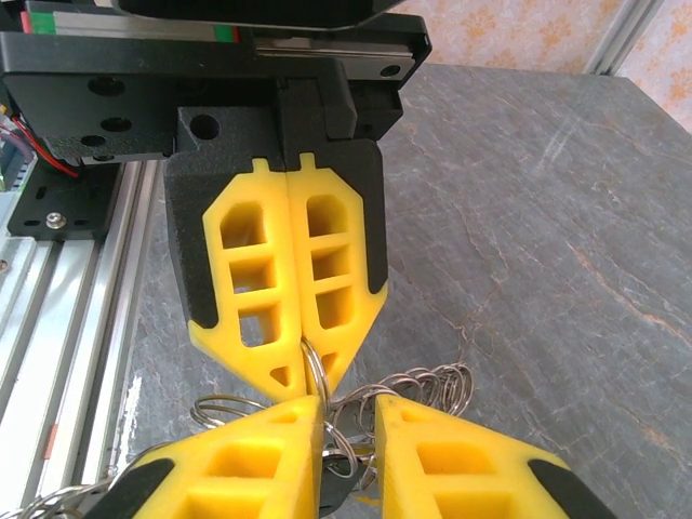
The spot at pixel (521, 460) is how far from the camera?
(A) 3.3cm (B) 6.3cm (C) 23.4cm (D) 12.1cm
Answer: B
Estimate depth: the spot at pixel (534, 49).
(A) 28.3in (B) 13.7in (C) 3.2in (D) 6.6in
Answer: A
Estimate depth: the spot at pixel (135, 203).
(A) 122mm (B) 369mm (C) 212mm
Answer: B
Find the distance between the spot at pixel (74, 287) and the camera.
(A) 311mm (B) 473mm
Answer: A
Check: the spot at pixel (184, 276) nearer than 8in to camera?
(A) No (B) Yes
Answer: B
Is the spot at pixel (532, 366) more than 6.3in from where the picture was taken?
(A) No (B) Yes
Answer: B
